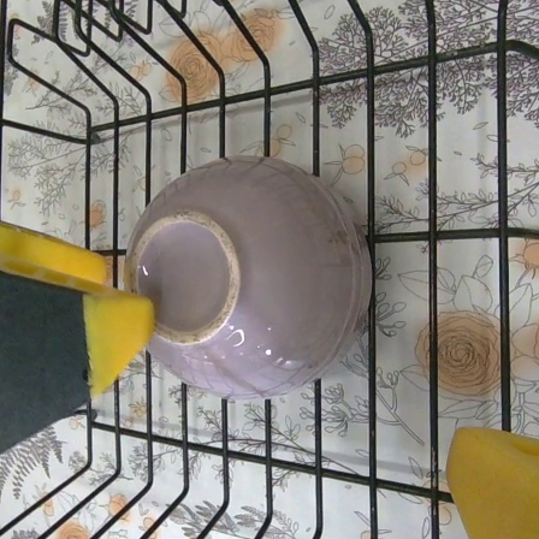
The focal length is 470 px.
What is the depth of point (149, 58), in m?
0.31
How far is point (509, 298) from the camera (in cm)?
20.2
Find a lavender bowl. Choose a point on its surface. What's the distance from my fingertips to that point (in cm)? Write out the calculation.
Where the fingertips would meet: at (215, 452), depth ≈ 9.3 cm
Lavender bowl: at (247, 255), depth ≈ 16.7 cm
Ahead = object depth - fingertip depth = 16.7 - 9.3 = 7.4 cm
Right of the fingertips ≈ 1.2 cm
Down from the fingertips ≈ -4.2 cm
Straight-line distance = sqrt(ahead^2 + right^2 + down^2) = sqrt(7.4^2 + 1.2^2 + (-4.2)^2) = 8.6 cm
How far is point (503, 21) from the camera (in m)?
0.20
